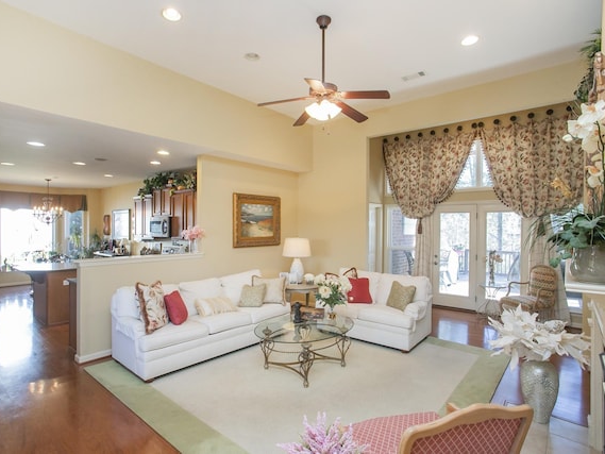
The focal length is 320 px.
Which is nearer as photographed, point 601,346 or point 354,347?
point 601,346

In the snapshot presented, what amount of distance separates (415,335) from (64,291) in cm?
566

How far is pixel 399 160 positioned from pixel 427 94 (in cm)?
180

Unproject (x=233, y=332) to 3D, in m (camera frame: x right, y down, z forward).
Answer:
(-0.88, 1.34, 4.12)

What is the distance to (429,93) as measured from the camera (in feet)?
16.8

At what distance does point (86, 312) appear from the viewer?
4.00 meters

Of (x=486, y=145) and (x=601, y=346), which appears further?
(x=486, y=145)

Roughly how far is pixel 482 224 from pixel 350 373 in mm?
4150

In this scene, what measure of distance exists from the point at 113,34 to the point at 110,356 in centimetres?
380

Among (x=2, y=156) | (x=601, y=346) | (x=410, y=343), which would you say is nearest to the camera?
(x=601, y=346)

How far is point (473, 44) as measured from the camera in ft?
12.3

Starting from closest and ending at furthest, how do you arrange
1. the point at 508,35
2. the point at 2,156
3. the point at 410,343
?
the point at 508,35 → the point at 410,343 → the point at 2,156

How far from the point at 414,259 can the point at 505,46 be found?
13.5ft

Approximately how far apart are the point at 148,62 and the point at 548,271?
21.2 ft

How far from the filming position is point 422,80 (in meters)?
4.65

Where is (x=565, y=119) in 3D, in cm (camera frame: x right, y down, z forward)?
(416, -170, 520)

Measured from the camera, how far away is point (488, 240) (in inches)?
241

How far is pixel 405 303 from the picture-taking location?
14.8 ft

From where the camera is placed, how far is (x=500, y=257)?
5962mm

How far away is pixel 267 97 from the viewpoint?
16.9 ft

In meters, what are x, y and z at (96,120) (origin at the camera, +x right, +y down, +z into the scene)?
(-2.27, -1.17, 3.55)

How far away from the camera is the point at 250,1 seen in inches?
118

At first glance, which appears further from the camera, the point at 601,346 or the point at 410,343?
the point at 410,343
